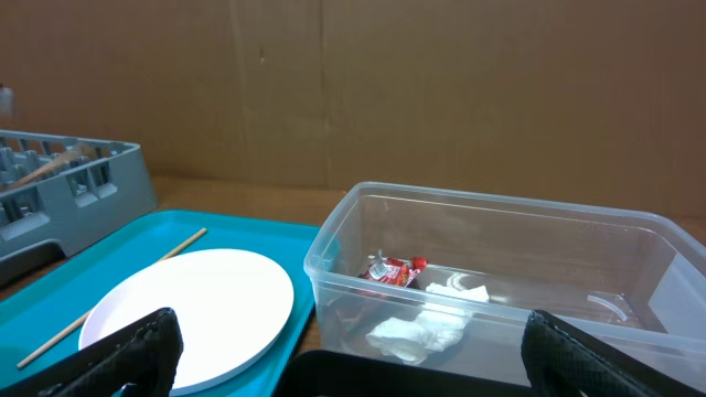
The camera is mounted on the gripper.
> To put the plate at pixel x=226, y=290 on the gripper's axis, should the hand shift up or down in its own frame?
Down.
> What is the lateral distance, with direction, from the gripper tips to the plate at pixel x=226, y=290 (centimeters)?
Left: 13.2cm.
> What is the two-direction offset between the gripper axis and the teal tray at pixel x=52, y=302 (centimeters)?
Left: 31.3cm and down: 18.4cm.
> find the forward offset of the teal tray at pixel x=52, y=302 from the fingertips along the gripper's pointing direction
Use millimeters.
217mm.
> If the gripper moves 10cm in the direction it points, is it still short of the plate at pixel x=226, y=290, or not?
Yes.
